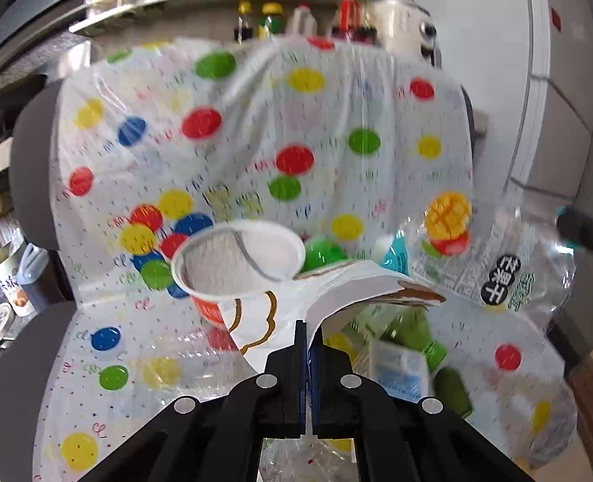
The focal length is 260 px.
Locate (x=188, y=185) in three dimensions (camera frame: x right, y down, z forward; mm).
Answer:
(-132, -69, 297)

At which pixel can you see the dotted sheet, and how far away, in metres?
(262, 123), 0.301 metres

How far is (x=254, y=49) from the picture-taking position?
0.909 ft

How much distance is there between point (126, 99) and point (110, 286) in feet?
0.85

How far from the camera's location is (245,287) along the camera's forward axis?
1.079 feet

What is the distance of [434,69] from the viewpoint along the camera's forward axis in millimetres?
346

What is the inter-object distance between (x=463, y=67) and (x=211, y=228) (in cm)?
74.8

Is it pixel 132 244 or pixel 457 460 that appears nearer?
pixel 457 460

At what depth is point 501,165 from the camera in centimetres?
46.5

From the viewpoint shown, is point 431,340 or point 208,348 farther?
point 208,348

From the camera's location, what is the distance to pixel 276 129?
309 millimetres

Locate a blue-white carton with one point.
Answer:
(398, 370)

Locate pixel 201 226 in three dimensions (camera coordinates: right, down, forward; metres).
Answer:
(-0.122, -0.020, 0.322)

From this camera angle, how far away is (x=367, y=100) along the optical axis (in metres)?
0.33

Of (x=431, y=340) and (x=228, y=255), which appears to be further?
(x=228, y=255)

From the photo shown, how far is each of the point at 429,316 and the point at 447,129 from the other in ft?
1.01

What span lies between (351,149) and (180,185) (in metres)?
0.23

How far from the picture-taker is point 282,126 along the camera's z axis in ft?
1.02

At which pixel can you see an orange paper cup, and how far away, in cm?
[240, 259], 34.2 cm

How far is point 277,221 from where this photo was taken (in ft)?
1.15
